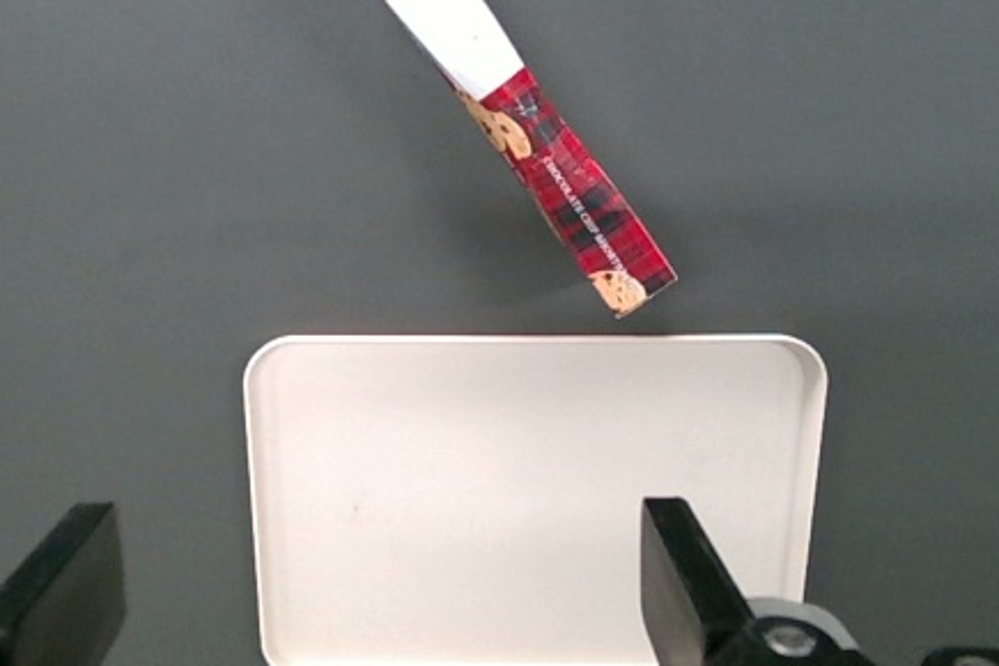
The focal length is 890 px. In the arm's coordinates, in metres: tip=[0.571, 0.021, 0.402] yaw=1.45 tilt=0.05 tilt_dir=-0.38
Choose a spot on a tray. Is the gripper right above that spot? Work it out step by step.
Tray: at (391, 437)
Where the gripper would land: (424, 169)
Gap right in the image: about -0.024 m
Gap up in the image: about -0.172 m
Image right, in the arm's axes = (cos(yaw), sin(yaw)) = (cos(1.45), sin(1.45)) = (0.121, 0.993)
Image up, in the arm's axes = (-sin(yaw), cos(yaw)) = (-0.993, 0.121)
Move = gap right * image right + gap up * image up = -0.024 * (0.121, 0.993) + (-0.172) * (-0.993, 0.121) = (0.168, -0.045) m
New position = tip + move = (0.571, 0.021) + (0.168, -0.045) = (0.739, -0.024) m
Distance to move = sqrt(0.168^2 + (-0.045)^2) = 0.174 m
Lined up (within 0.02 m)? 0.174 >= 0.02, so no
